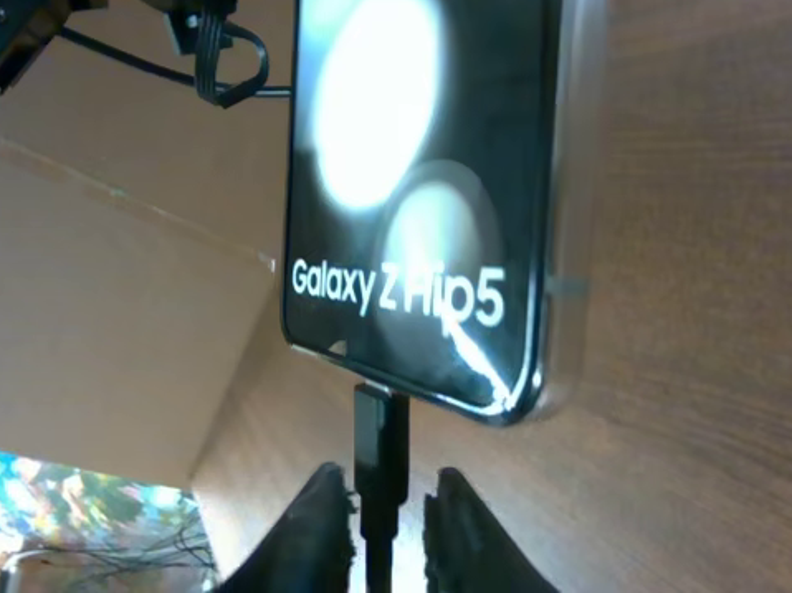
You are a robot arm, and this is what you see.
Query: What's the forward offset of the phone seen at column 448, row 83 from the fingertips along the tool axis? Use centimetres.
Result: 0.7 cm
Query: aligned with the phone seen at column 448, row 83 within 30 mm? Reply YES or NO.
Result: NO
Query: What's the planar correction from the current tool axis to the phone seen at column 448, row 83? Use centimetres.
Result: 0.8 cm to the right, then 6.7 cm up
